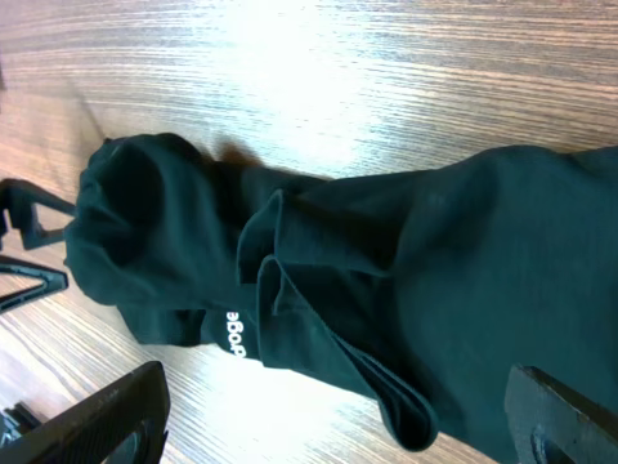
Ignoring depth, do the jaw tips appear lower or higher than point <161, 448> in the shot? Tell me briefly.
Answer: In the shot, the jaw tips appear higher than point <161, 448>.
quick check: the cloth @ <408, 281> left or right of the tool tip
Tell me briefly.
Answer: Right, I think.
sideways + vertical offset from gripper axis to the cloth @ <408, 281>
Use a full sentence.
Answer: It's 3 cm right and 5 cm down in the gripper's frame.
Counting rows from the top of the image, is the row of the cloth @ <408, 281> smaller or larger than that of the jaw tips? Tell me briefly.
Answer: The row number is smaller for the cloth @ <408, 281>.
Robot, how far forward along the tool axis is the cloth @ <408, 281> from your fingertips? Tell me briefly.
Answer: Roughly 12 cm.
